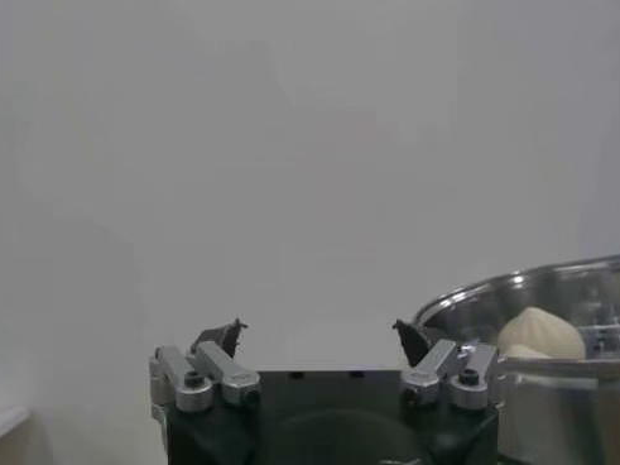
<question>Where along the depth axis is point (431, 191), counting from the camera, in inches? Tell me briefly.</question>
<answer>Relative to the camera, point (431, 191) sits at a depth of 27.4 in.</answer>
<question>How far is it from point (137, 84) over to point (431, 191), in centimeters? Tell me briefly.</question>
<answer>In the real scene, point (137, 84) and point (431, 191) are separated by 50.9 cm, point to point.</answer>
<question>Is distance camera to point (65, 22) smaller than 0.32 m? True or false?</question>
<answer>False</answer>
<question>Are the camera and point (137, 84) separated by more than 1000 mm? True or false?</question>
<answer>False</answer>
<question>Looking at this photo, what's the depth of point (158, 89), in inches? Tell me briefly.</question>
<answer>The distance from the camera to point (158, 89) is 25.9 in.</answer>
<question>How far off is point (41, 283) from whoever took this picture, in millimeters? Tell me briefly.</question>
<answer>The camera sees point (41, 283) at a depth of 664 mm.</answer>
